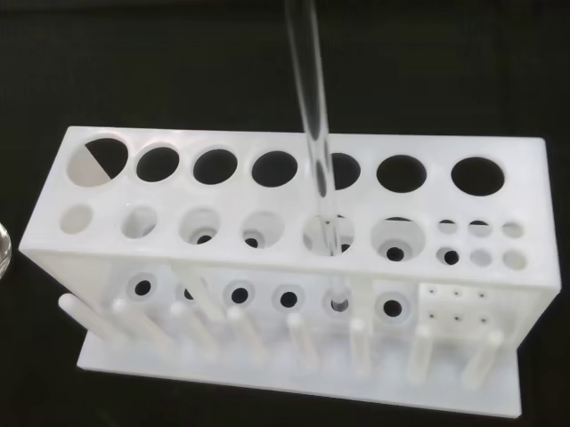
Q1. Find the depth of point (494,196). Give it in mm.
A1. 226 millimeters.

Q2. Could you estimate how far the white test tube rack near (294,267) is from the camera in mm?
A2. 221 millimeters.

Q3. Is point (67,23) farther from the camera than point (397,274), or is it the other way around?
A3. Point (67,23).

Q4. Estimate depth: point (329,378). Give it in mm.
A4. 278 millimeters.

Q5. Report the depth value at point (248,208). Give it in mm.
A5. 239 millimeters.

